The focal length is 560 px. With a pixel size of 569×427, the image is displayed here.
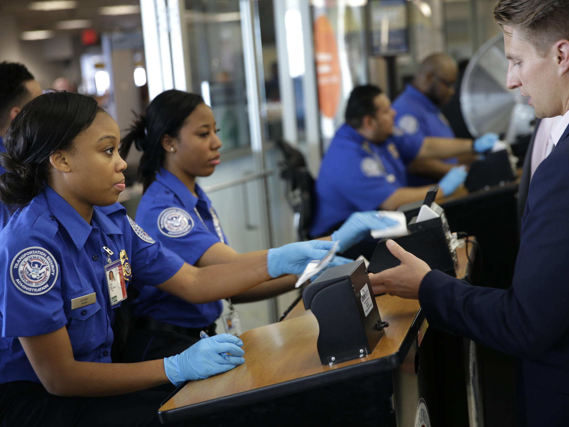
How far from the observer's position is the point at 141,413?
141cm

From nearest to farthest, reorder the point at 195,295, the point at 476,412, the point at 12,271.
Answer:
the point at 12,271
the point at 195,295
the point at 476,412

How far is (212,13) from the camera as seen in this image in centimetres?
347

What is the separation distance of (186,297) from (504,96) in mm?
3082

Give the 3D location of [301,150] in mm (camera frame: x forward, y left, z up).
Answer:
(4623, -143, 517)

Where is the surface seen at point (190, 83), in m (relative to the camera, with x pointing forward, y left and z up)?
(3.03, 0.51, 0.70)

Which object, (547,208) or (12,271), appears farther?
(12,271)

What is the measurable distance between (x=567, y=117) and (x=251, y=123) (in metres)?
2.75

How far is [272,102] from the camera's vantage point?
4261 millimetres

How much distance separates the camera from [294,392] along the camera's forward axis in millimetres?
1094

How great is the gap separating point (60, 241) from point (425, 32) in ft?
20.0

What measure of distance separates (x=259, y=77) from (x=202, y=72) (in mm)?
590

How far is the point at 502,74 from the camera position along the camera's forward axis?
3815 mm

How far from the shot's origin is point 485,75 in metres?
3.83

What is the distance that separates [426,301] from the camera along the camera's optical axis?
1.28 meters

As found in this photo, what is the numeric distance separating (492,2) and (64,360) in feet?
29.5

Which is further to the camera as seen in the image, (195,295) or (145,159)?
(145,159)

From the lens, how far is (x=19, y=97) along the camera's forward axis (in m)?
2.37

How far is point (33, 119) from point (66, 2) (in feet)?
20.2

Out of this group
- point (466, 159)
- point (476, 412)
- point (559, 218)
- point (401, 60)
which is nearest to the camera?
point (559, 218)

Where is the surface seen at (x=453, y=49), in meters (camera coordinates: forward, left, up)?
(7.96, -2.38, 2.32)

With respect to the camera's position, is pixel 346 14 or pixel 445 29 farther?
pixel 445 29

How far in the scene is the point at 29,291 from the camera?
128 centimetres
